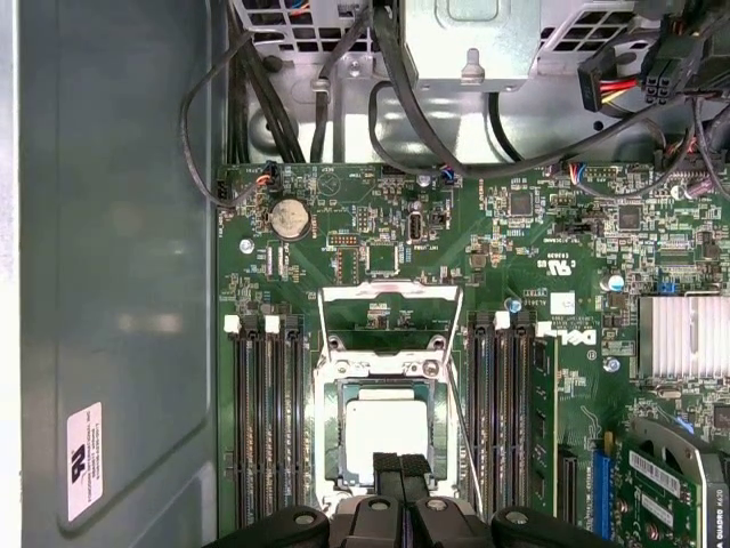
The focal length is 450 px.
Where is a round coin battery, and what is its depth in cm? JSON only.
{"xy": [291, 218], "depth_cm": 23.6}
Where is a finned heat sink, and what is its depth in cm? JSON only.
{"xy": [684, 336], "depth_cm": 22.9}
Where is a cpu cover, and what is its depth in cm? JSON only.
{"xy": [420, 291], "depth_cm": 23.8}
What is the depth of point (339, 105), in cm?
25.5
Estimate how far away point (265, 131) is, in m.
0.257
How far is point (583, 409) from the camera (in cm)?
24.0
